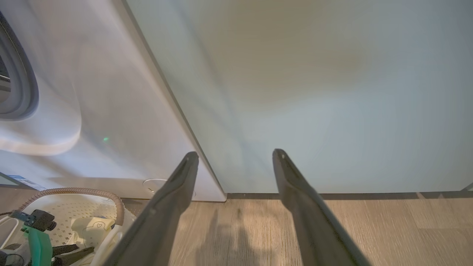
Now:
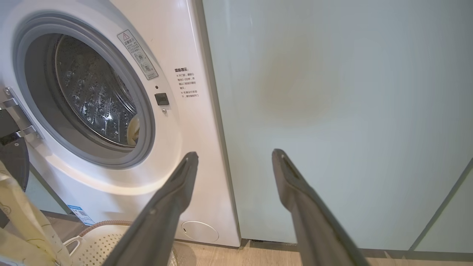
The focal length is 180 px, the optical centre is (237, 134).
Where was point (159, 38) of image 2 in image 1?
out of view
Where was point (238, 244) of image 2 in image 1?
[223, 199]
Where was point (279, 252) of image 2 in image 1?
[278, 201]
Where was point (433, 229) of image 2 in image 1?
out of view
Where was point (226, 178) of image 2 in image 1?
[168, 110]
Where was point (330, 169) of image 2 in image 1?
[383, 60]
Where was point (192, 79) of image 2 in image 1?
out of view
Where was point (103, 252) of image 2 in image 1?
[61, 224]
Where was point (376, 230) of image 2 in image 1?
[426, 170]
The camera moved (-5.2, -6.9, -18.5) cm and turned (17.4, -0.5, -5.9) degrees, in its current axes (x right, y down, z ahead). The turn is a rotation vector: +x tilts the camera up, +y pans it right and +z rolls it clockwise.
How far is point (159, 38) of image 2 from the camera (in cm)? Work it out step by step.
Match in image 1: out of view, so can't triangulate
Estimated depth: about 25.7 cm
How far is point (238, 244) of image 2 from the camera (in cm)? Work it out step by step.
Match in image 1: (223, 199)
Lens distortion: small
Corrected for the turn = (223, 199) rotated by (-17.4, 0.5, 5.9) degrees = (211, 268)
Parallax in x = 211 - 238 = -27 px
Pixels from centre = 211 - 237 = -26 px
Depth = (focal length * move right - pixels from centre * move ahead) / parallax = (180 * (-5.2) - (-26) * (-18.5)) / (-27) = (-936 - 481) / (-27) = -1417 / (-27) = 52.5 cm
